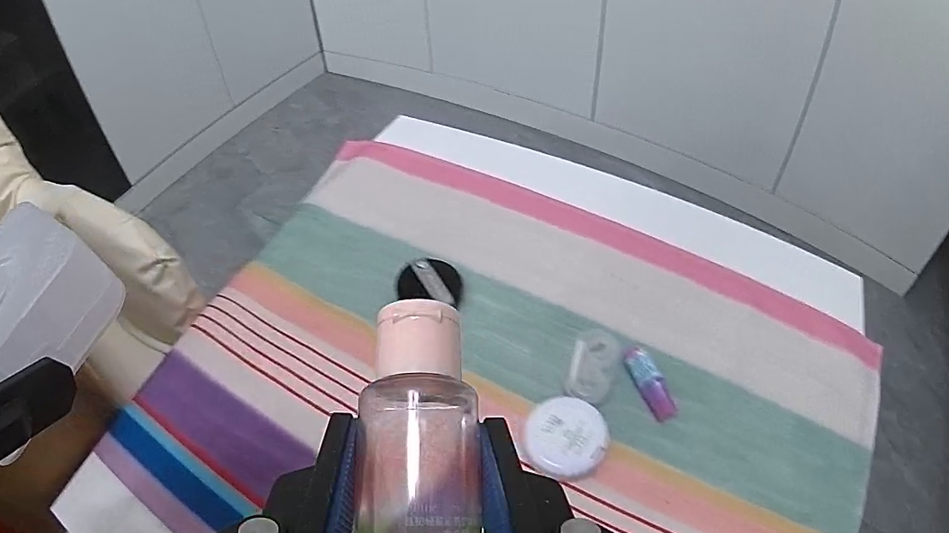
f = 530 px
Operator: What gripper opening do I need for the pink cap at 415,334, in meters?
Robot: 0.019 m
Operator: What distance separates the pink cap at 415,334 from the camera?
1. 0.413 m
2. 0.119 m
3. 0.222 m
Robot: 2
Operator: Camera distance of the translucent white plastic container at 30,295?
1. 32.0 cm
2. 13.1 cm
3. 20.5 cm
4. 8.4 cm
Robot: 2
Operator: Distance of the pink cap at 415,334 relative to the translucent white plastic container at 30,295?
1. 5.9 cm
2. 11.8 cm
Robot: 2
